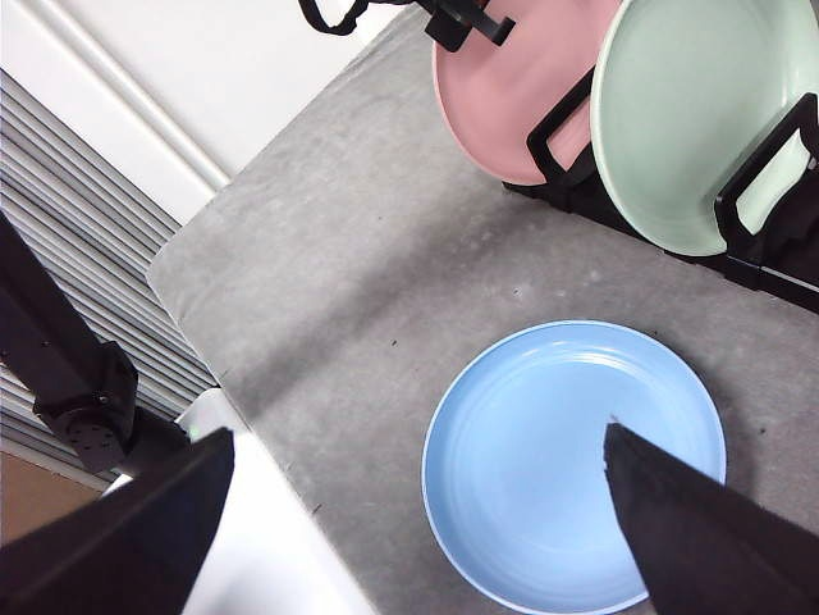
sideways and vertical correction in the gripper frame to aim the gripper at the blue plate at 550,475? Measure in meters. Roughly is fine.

0.09 meters to the right, 0.18 meters down.

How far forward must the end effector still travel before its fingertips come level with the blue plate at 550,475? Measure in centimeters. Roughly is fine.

22 centimeters.

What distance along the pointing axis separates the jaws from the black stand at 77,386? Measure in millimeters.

308 millimeters.

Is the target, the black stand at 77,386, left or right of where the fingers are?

Left.

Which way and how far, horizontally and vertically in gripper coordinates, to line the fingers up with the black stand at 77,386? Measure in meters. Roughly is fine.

0.28 meters to the left, 0.16 meters down.

